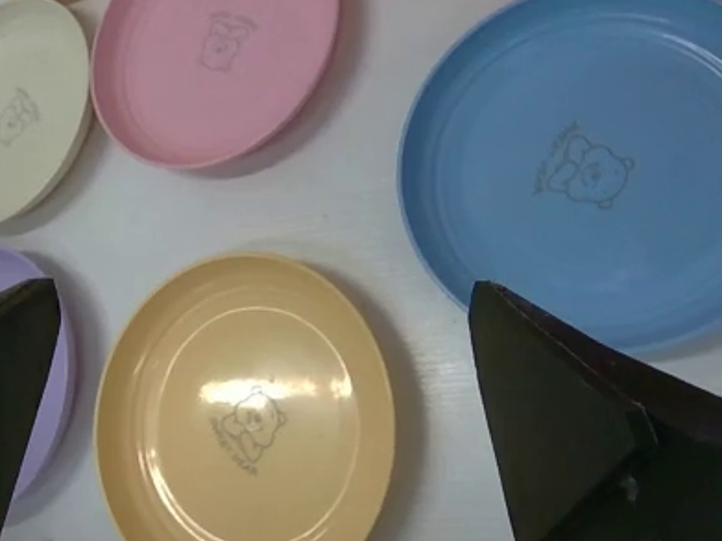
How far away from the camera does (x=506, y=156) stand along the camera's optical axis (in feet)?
1.351

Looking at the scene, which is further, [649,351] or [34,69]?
[34,69]

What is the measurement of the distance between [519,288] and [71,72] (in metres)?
0.387

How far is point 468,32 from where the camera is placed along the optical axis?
40.7 centimetres

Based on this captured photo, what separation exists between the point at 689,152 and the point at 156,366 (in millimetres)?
336

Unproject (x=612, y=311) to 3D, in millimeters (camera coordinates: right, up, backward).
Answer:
(124, -19, -378)

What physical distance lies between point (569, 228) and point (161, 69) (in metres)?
0.310

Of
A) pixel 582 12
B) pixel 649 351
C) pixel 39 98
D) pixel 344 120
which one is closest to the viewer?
pixel 649 351

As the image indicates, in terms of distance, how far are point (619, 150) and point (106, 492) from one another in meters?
0.356

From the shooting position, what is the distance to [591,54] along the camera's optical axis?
15.85 inches

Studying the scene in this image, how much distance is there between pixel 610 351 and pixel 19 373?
0.326ft

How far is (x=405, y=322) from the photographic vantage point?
1.374 ft

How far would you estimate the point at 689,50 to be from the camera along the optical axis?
383 mm

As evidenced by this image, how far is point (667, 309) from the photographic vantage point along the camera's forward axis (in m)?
0.368

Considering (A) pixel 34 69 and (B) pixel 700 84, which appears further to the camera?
(A) pixel 34 69

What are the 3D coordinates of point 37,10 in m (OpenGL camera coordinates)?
(-0.268, 0.216, -0.561)

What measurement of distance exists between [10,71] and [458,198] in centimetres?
40.6

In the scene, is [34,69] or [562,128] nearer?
[562,128]

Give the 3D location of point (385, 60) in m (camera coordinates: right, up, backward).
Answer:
(0.015, 0.133, -0.453)

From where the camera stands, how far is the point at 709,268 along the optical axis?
367mm

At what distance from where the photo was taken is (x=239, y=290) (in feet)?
1.489

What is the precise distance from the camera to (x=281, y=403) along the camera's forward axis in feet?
1.429

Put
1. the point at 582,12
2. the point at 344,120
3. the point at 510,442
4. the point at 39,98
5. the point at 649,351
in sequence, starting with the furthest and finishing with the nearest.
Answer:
the point at 39,98 > the point at 344,120 > the point at 582,12 > the point at 649,351 > the point at 510,442
